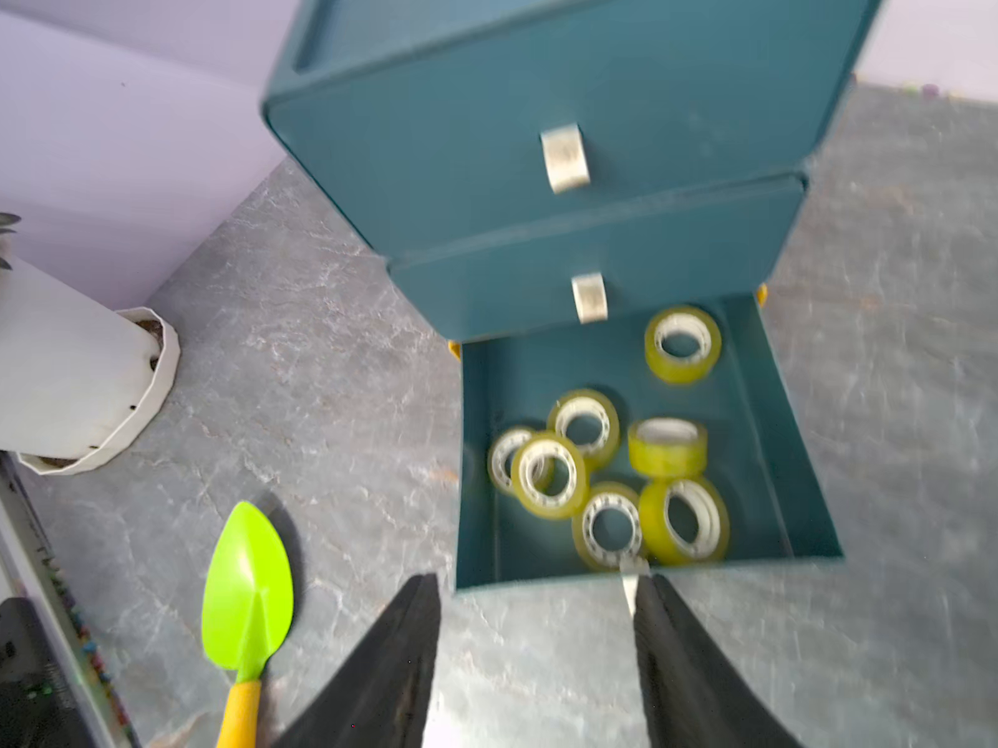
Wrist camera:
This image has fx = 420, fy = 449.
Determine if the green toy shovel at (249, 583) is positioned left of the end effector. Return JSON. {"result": true}
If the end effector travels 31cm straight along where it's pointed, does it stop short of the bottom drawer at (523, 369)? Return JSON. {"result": false}
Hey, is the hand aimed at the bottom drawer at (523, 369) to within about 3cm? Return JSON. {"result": false}
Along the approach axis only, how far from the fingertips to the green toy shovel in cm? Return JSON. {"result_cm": 13.6}
